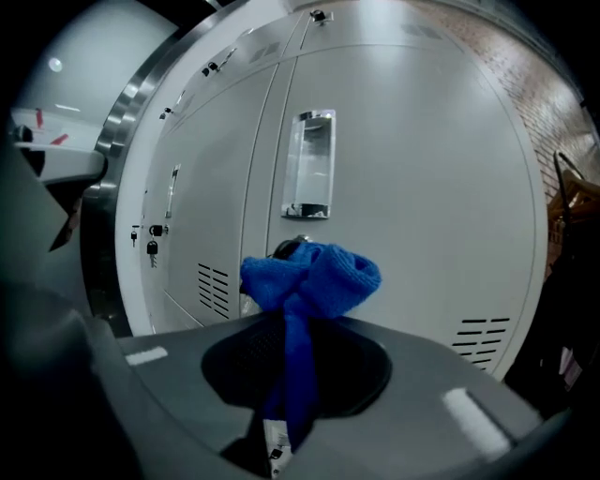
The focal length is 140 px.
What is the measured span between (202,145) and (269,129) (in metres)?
0.146

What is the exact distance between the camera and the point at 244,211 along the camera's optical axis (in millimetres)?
138

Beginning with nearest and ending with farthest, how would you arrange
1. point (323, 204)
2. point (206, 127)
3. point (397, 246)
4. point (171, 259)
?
point (397, 246) < point (323, 204) < point (206, 127) < point (171, 259)

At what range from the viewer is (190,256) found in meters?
0.182

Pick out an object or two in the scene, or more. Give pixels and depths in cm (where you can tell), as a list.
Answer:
- handle [310, 165]: 11.0 cm
- bunched blue cloth [310, 276]

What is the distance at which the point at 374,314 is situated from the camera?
91 mm

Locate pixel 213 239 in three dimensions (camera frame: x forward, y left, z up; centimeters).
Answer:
(15.8, 10.8, 0.0)

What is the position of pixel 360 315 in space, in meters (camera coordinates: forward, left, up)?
(0.095, -0.045, -0.057)

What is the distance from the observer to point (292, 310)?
90mm

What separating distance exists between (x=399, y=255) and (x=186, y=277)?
281mm

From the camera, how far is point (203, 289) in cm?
16.9

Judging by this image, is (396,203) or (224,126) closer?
(396,203)

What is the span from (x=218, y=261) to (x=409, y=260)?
0.186 meters

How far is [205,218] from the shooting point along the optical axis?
0.542ft

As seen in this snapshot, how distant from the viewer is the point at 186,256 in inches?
7.42

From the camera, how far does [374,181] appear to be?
92 mm

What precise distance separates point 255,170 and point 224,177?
5.0 centimetres

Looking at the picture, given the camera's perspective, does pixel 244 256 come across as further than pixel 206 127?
No
